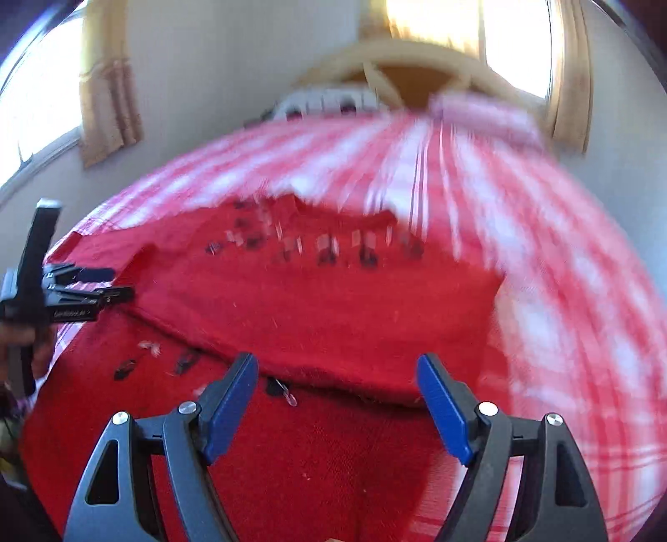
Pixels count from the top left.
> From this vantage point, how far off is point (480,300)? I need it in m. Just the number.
0.188
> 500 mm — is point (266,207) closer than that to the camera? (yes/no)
yes
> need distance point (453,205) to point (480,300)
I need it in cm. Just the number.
21.0
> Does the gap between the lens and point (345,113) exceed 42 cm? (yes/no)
yes
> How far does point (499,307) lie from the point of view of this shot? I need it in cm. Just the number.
20.4
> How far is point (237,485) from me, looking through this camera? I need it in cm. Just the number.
10.5
